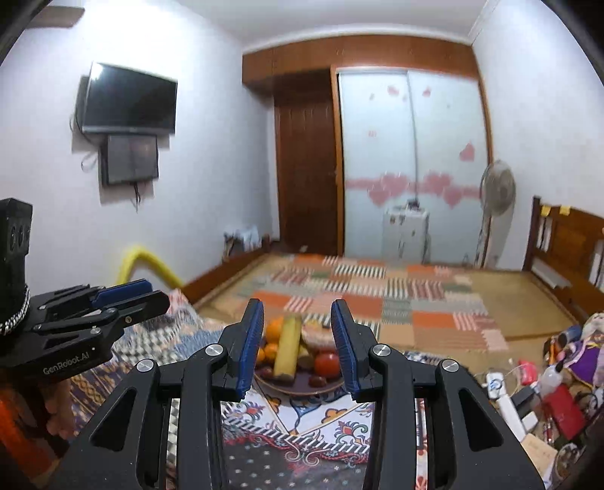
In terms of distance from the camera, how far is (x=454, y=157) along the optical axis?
1683 mm

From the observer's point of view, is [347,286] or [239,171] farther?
[239,171]

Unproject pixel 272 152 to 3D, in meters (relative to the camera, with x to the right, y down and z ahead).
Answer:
(-0.305, -1.307, 2.932)

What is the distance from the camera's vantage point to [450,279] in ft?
3.546

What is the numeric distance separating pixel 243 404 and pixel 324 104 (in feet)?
10.048

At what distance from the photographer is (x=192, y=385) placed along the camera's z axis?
0.061 metres

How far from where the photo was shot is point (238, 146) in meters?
2.275

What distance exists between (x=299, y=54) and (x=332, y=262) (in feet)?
7.231

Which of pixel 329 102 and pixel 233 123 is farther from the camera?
pixel 329 102

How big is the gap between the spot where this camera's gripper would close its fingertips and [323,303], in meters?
0.878

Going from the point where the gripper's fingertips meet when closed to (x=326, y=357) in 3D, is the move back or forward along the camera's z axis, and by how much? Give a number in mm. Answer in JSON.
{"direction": "forward", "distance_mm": 207}

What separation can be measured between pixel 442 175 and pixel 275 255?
168.0 centimetres

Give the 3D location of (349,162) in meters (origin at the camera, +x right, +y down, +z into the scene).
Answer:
(0.525, -0.848, 2.096)

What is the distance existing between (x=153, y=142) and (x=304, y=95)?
7.072 ft

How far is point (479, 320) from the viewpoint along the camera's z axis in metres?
0.695

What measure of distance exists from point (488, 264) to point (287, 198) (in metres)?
2.517

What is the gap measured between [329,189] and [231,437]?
9.184 feet

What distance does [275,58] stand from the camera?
75.74 inches

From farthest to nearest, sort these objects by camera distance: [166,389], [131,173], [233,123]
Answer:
[233,123]
[131,173]
[166,389]

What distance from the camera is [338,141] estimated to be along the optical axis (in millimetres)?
2023

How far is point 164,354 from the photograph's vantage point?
39.3 cm

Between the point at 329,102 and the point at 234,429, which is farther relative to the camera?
the point at 329,102

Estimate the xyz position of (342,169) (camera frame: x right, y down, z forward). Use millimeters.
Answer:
(450, -773, 2097)

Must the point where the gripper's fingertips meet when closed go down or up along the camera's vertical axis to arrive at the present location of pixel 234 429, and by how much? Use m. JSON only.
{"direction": "down", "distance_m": 0.215}

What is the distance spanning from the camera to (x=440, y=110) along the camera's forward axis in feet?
5.224

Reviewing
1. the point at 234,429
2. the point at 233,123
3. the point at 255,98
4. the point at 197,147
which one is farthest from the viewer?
the point at 255,98

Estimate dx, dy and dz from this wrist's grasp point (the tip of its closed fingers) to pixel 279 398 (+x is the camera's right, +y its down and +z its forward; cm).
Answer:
(-2.5, 19.6, 18.4)
